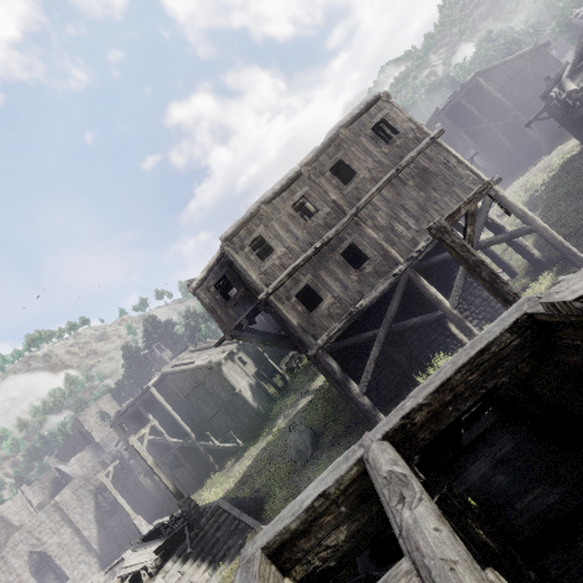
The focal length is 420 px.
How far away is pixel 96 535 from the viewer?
3626 centimetres

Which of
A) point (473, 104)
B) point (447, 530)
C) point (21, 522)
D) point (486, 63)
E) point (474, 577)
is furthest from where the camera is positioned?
point (486, 63)

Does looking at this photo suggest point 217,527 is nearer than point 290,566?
No

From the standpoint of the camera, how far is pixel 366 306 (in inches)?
635

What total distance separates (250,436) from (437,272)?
76.6 feet

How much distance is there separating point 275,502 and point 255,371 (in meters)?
22.0

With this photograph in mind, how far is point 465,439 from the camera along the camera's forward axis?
996cm

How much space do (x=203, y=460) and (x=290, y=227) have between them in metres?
28.6

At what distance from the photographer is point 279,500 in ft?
56.2

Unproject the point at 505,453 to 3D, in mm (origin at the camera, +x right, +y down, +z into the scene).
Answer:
(4198, 3201, 8728)

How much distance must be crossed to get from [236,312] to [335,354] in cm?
468

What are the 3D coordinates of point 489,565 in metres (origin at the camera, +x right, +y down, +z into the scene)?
(2.21, 3.08, 4.97)

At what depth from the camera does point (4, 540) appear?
47680 millimetres

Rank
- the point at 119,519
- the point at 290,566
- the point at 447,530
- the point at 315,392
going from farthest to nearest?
the point at 119,519
the point at 315,392
the point at 290,566
the point at 447,530

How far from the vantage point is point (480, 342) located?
520 centimetres

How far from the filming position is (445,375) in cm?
513

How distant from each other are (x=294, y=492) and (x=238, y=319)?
739cm

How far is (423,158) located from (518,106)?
1432 inches

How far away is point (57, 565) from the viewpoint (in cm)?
3418

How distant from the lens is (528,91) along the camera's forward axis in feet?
145

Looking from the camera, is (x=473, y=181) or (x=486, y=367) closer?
(x=486, y=367)

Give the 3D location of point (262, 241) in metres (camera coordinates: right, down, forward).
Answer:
(-1.54, -2.54, 20.89)

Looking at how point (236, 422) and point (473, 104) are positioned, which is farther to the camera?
point (473, 104)
